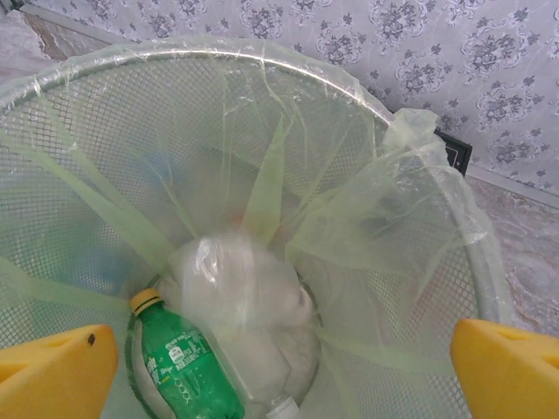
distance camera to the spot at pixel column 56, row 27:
579 millimetres.
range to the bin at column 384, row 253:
210 millimetres.
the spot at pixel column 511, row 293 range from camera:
442 millimetres.
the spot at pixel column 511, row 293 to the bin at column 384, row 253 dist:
342 millimetres.
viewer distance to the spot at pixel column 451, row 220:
155 millimetres.
